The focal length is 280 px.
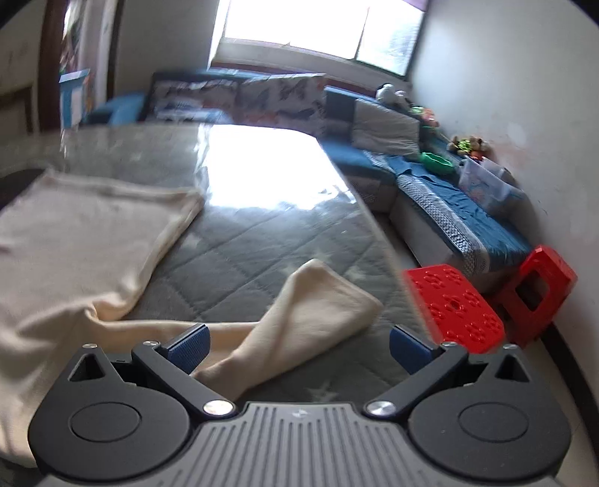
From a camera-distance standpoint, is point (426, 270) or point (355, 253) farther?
point (426, 270)

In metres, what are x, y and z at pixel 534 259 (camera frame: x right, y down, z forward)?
(1.144, -0.004, 0.999)

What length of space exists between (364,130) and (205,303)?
2.052 m

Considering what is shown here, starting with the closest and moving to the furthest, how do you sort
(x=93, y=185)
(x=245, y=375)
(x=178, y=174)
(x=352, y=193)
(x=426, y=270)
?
(x=245, y=375), (x=93, y=185), (x=178, y=174), (x=352, y=193), (x=426, y=270)

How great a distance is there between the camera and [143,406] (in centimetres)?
5.1

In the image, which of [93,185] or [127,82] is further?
[127,82]

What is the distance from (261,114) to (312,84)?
0.417 m

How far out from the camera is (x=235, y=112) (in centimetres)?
167.3

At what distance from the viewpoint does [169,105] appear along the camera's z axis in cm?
145.6

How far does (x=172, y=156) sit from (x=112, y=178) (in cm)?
11.2

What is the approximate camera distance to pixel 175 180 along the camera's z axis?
0.328 metres

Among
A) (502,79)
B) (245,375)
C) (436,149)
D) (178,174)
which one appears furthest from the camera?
(436,149)

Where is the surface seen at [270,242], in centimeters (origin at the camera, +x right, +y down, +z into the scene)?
(-2.9, -1.8, 27.0)

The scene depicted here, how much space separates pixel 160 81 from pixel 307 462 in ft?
7.040

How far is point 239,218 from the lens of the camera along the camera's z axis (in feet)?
0.953

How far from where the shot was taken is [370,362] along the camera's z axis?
0.618 ft

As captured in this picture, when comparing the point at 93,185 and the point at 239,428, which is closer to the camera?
the point at 239,428

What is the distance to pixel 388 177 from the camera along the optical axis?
1569 mm

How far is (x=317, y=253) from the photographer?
0.272m

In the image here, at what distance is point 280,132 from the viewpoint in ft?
1.928

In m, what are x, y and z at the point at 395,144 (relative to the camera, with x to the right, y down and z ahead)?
(0.715, -0.868, 1.868)

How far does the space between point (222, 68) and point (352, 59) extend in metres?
1.351

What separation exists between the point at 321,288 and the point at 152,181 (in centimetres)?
26.3
